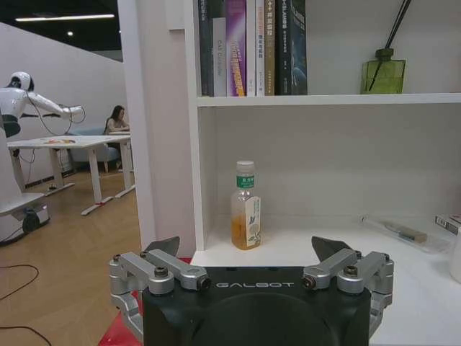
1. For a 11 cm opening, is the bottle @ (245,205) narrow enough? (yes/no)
yes
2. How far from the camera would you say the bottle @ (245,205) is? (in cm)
63.2 cm from the camera.
